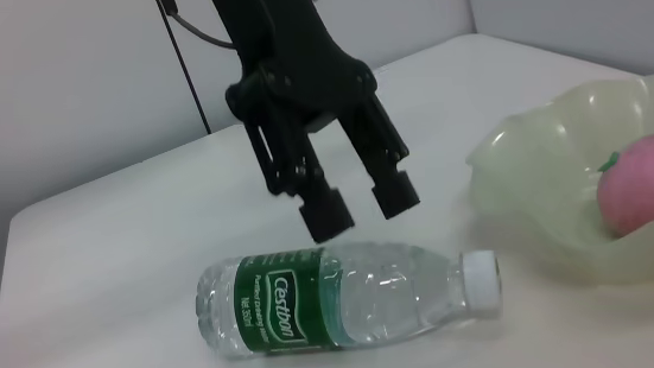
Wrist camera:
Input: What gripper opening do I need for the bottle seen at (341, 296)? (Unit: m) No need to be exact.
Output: 0.06 metres
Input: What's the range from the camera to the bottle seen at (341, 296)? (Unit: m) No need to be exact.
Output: 0.41 metres
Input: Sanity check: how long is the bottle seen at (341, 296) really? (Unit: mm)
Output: 180 millimetres
